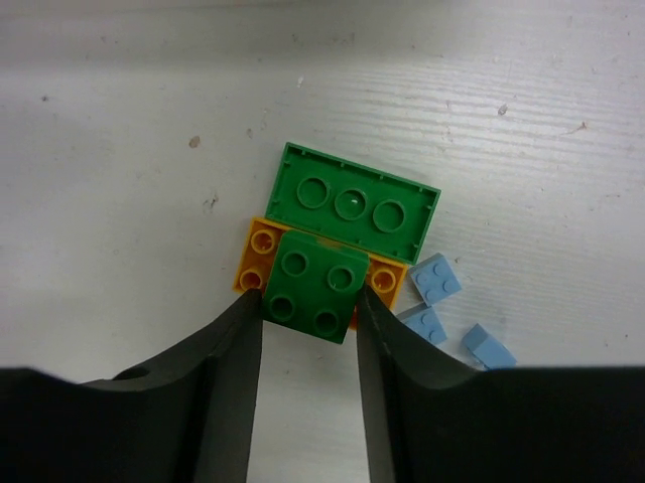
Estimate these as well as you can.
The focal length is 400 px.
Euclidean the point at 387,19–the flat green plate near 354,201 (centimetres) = 7.5
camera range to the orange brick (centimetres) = 15.8
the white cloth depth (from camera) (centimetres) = Not in frame.
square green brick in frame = Yes.
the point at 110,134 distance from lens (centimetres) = 17.3
